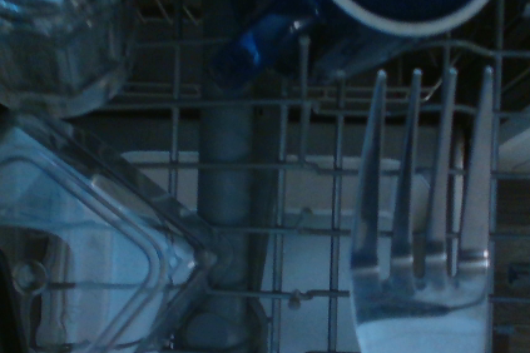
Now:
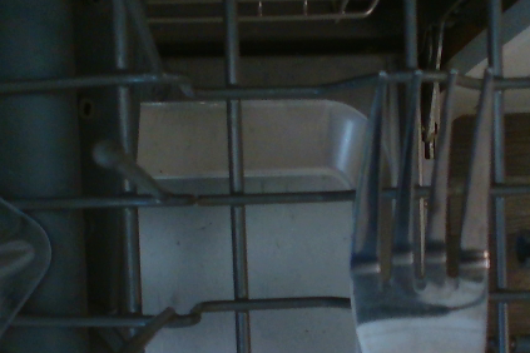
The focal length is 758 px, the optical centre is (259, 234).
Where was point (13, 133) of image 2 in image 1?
[215, 189]
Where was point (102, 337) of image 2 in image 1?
[251, 306]
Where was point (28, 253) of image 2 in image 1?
[219, 255]
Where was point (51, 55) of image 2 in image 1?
[239, 149]
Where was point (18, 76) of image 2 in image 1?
[221, 159]
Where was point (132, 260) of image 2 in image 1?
[275, 263]
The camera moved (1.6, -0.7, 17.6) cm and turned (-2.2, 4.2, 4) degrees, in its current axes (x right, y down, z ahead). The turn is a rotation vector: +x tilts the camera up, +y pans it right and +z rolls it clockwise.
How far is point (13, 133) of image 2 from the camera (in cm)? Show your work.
Match in image 1: (215, 189)
Lens distortion: small
Corrected for the turn = (215, 189) rotated by (2.2, -4.2, -4) degrees = (155, 164)
Parallax in x = 155 - 13 = 142 px
Pixels from centre = 155 - 259 = -104 px
Depth = (focal length × move right - pixels from centre × move ahead) / parallax = (758 × 1.6 - (-104) × 17.6) / 142 = (1212.8 - (-1830.4)) / 142 = 3043.2 / 142 = 21.4 cm
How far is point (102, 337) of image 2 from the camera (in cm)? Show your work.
Match in image 1: (251, 306)
Lens distortion: small
Corrected for the turn = (251, 306) rotated by (2.2, -4.2, -4) degrees = (199, 279)
Parallax in x = 199 - 102 = 97 px
Pixels from centre = 199 - 259 = -60 px
Depth = (focal length × move right - pixels from centre × move ahead) / parallax = (758 × 1.6 - (-60) × 17.6) / 97 = (1212.8 - (-1056)) / 97 = 2268.8 / 97 = 23.4 cm
